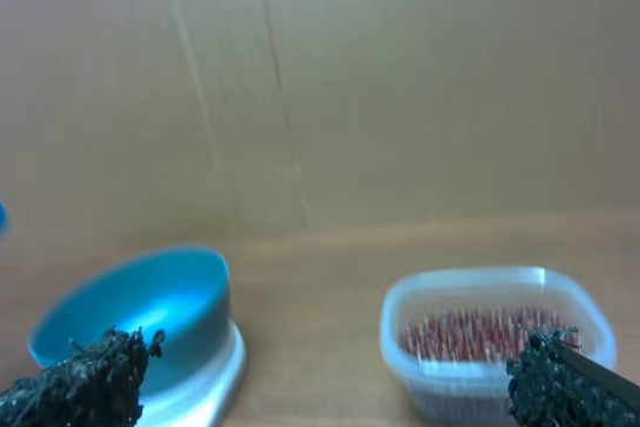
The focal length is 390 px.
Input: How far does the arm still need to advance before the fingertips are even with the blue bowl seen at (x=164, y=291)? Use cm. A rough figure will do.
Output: 28 cm
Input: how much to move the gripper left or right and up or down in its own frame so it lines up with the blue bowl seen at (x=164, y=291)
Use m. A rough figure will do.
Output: left 0.19 m / down 0.19 m
